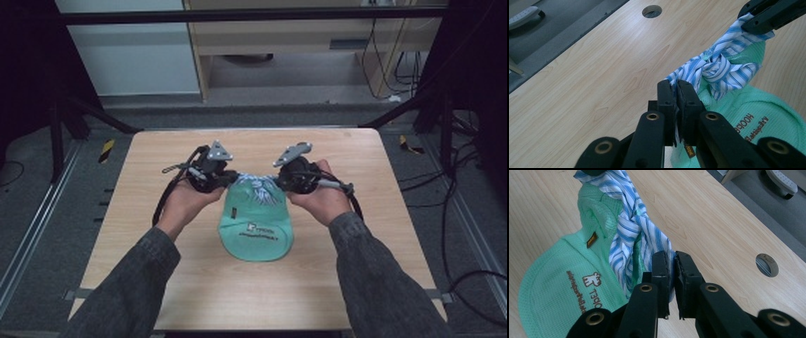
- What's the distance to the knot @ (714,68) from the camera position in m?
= 0.114
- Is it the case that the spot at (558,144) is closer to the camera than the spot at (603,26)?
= yes
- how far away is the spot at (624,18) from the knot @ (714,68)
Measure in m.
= 0.319
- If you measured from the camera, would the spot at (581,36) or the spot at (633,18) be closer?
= spot at (633,18)
